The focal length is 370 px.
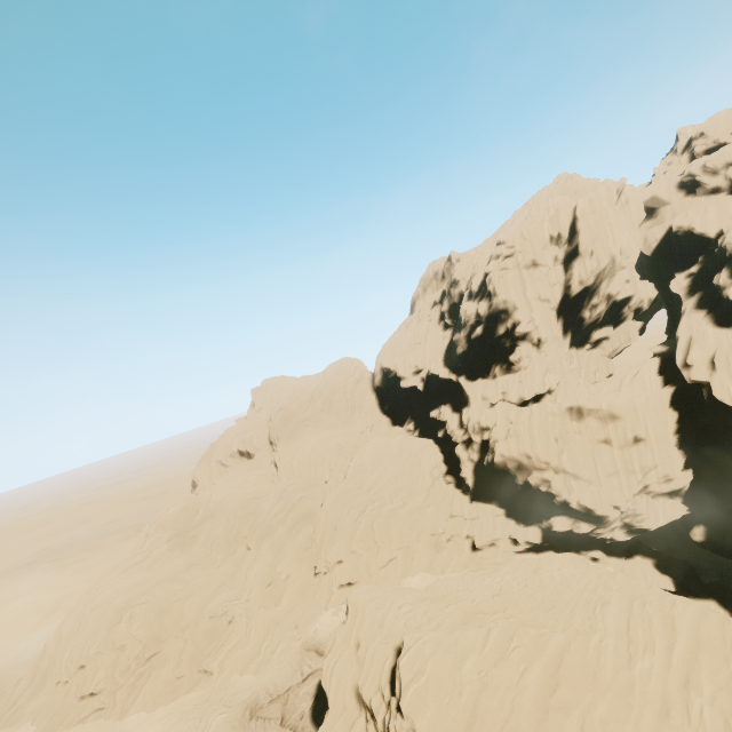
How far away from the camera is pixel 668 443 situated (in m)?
36.5

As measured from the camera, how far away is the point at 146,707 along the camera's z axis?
115ft

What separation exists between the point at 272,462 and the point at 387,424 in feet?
69.1

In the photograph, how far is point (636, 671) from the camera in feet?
63.1

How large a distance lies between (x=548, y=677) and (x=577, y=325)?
39.2 m

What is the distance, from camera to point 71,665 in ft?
117

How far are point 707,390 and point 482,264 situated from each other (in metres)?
27.1

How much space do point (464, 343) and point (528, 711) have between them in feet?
122

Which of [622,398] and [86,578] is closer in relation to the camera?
[622,398]

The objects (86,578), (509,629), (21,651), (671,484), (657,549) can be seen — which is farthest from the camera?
(86,578)

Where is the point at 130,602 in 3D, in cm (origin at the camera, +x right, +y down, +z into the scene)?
(-2456, 2468, 3825)

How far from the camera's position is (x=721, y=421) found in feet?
114

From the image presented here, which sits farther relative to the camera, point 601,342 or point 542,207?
point 601,342

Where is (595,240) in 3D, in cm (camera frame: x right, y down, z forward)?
(2536, -1385, 4047)

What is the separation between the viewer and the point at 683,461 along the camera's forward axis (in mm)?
35750

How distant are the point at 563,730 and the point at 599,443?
29035 millimetres

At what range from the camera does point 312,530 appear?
150 ft

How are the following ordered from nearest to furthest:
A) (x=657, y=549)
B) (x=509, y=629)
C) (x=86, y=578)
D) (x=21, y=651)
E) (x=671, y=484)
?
(x=509, y=629) → (x=671, y=484) → (x=657, y=549) → (x=21, y=651) → (x=86, y=578)

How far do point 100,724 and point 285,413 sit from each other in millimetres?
40823

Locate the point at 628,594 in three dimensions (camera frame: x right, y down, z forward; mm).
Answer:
(17851, 15518, 24891)

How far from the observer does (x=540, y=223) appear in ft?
136

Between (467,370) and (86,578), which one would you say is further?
(86,578)

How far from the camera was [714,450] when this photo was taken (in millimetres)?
35031
